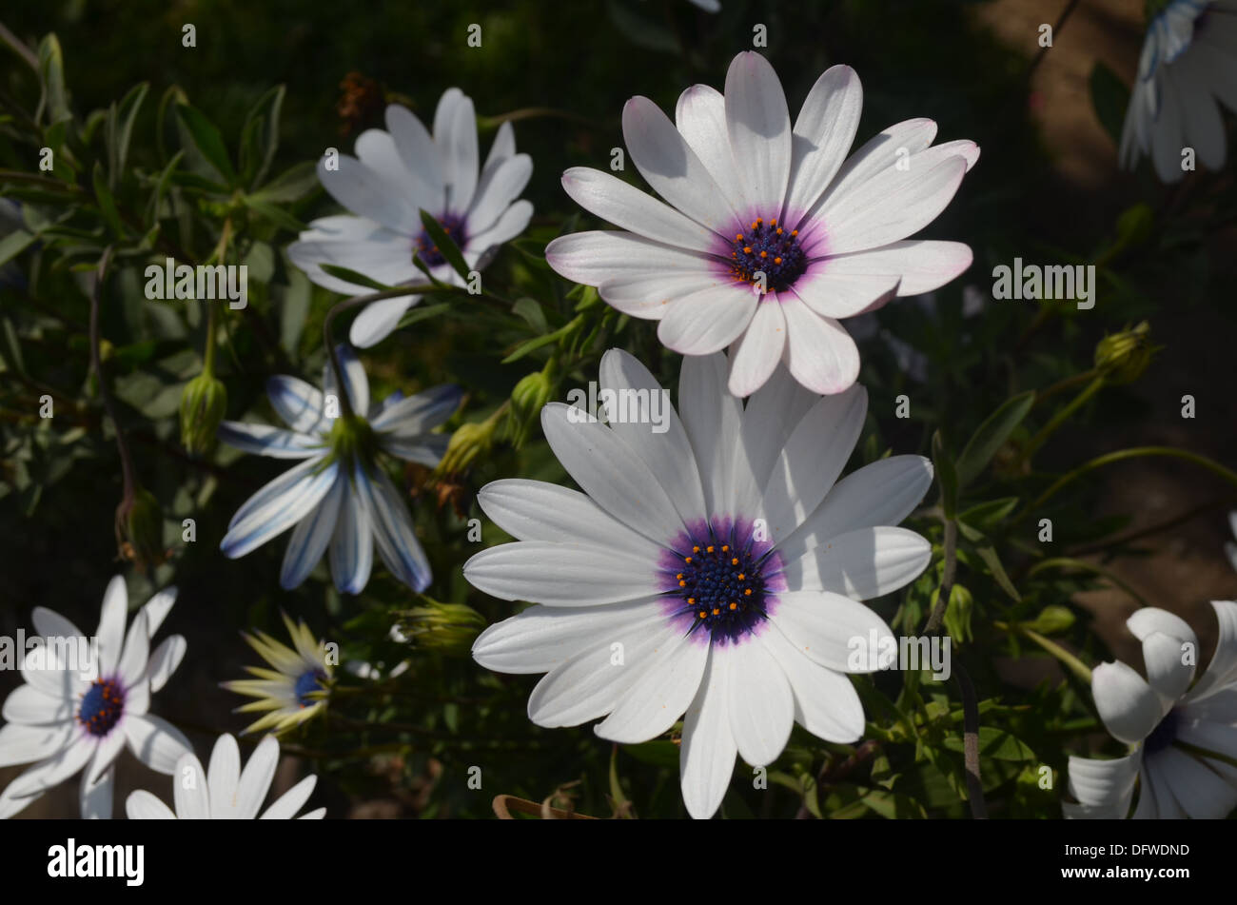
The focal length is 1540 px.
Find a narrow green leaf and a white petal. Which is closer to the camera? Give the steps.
Narrow green leaf: at (992, 437), depth ≈ 24.1 cm
White petal: at (555, 633), depth ≈ 21.3 cm
Compare the depths: 21.3 < 24.1
Closer: white petal
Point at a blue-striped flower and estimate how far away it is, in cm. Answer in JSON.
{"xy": [338, 478], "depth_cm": 24.9}
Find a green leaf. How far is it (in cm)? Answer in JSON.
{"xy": [123, 131], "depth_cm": 27.0}
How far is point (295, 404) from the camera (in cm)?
26.1
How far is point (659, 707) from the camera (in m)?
0.209
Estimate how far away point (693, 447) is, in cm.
21.9
